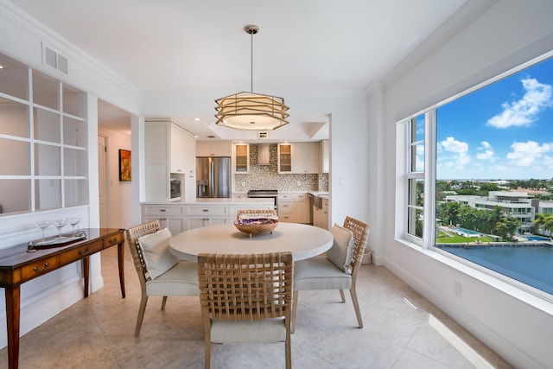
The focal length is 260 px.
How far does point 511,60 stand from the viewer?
1.63 meters

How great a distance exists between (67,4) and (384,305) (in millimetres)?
3583

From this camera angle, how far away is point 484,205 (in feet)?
6.85

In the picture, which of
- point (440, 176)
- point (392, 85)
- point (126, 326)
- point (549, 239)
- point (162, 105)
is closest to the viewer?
point (549, 239)

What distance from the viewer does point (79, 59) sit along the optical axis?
264 cm

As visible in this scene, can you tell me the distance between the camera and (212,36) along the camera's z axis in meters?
2.34

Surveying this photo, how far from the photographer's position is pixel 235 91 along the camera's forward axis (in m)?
3.70

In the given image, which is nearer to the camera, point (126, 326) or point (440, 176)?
point (126, 326)

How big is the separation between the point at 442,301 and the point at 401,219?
43.5 inches

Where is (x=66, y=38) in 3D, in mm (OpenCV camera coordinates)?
(-1915, -1335, 2389)

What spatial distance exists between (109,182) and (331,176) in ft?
15.3

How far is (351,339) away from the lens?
1.94 m

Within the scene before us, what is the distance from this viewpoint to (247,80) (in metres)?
3.42

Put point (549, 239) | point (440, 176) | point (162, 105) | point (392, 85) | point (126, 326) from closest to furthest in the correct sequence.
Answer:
point (549, 239) → point (126, 326) → point (440, 176) → point (392, 85) → point (162, 105)

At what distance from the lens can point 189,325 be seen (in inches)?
84.7

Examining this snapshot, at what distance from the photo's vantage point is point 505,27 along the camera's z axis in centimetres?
168

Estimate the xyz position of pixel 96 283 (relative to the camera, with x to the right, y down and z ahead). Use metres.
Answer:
(-1.96, 1.07, 2.85)

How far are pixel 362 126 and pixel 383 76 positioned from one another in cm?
74

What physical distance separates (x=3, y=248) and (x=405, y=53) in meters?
3.85

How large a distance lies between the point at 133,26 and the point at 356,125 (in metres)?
2.90

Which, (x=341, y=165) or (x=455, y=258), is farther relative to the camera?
(x=341, y=165)

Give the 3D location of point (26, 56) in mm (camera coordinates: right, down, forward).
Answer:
(-2019, -1032, 2109)

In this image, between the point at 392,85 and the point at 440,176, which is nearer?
the point at 440,176
